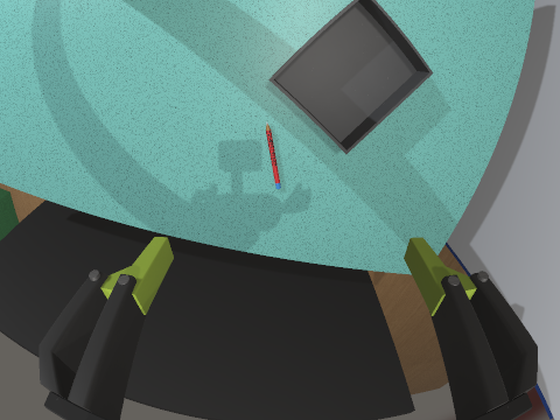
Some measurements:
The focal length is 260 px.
Please tell me if, in the camera image, the end effector must shift up or down to be aimed at the tray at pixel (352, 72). Answer: Up.
I need the offset from my fingertips to the spot at pixel (354, 37) along my own left/right, up/down and forward/back axes. Answer: 8.2cm right, 11.7cm up and 25.8cm forward.
fingers to the spot at pixel (134, 131) how far Answer: 33.7cm.
